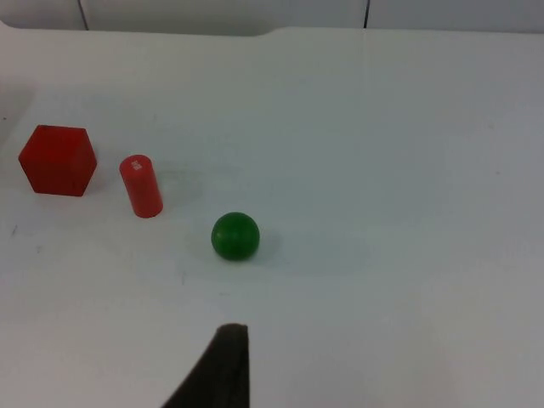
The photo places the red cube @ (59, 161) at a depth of 488 millimetres.
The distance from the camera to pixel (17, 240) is 487 millimetres.
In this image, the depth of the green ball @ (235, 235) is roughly 447 millimetres.
